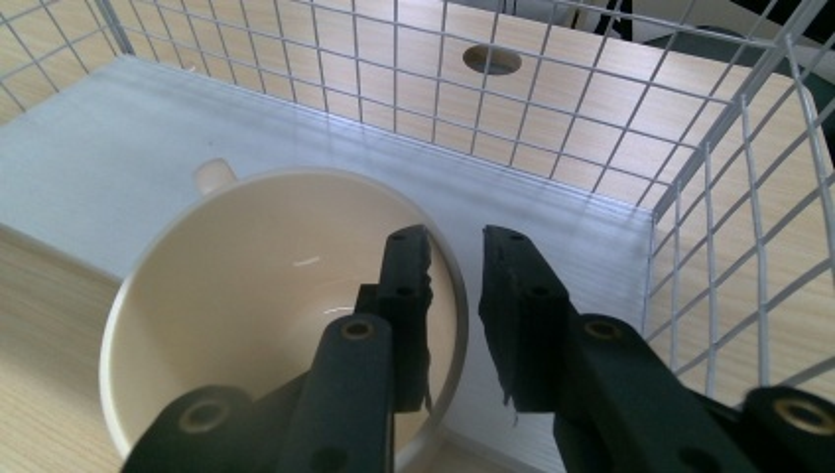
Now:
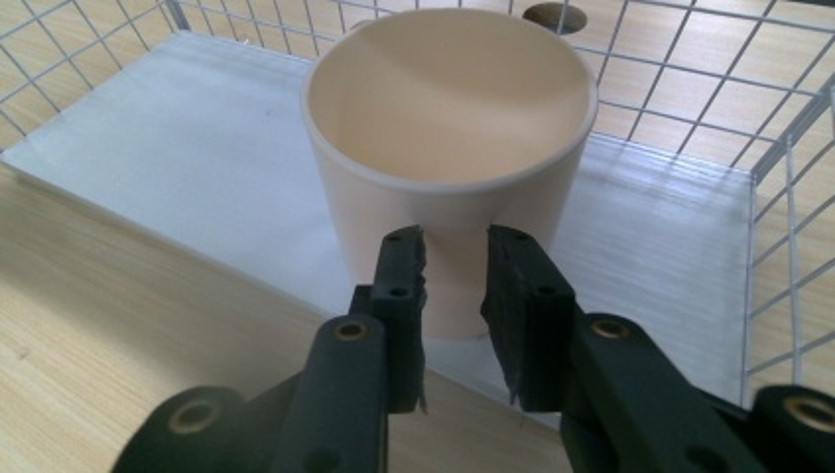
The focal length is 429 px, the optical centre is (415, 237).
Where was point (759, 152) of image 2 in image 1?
[659, 192]
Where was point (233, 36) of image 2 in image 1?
[178, 63]
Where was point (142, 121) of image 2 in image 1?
[78, 147]
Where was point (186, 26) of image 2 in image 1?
[130, 51]
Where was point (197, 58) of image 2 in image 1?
[140, 84]
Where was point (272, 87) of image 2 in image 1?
[216, 117]
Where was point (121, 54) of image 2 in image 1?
[58, 76]
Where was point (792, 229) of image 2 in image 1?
[676, 265]
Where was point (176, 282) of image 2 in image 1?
[107, 313]
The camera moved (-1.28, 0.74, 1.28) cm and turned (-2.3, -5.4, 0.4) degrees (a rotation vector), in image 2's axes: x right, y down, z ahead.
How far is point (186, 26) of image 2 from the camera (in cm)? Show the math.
Match in image 1: (130, 51)
Lens distortion: small
Corrected for the turn = (130, 51) rotated by (2.3, 5.4, -0.4) degrees = (179, 43)
Shift in y = 43 − 26 = 17 px
Pixels from centre = 43 − 237 = -194 px
Depth = (focal length × move down − pixels from centre × move ahead) ÷ shift = (429 × 0.74 − (-194) × 1.28) ÷ 17 = (317.46 − (-248.32)) ÷ 17 = 565.78 ÷ 17 = 33.3 cm
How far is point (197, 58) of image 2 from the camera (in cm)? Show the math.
Match in image 1: (140, 84)
Lens distortion: small
Corrected for the turn = (140, 84) rotated by (2.3, 5.4, -0.4) degrees = (189, 75)
Shift in y = 75 − 58 = 17 px
Pixels from centre = 75 − 237 = -162 px
Depth = (focal length × move down − pixels from centre × move ahead) ÷ shift = (429 × 0.74 − (-162) × 1.28) ÷ 17 = (317.46 − (-207.36)) ÷ 17 = 524.82 ÷ 17 = 30.9 cm
